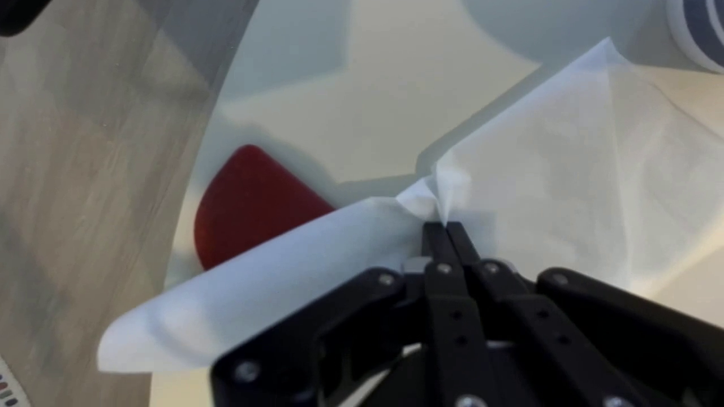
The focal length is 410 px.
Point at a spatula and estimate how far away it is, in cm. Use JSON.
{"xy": [255, 207], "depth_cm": 17.0}
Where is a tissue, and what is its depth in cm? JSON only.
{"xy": [327, 259], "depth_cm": 16.6}
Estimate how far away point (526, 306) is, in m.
0.100
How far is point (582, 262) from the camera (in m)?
0.179
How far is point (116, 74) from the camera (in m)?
0.957
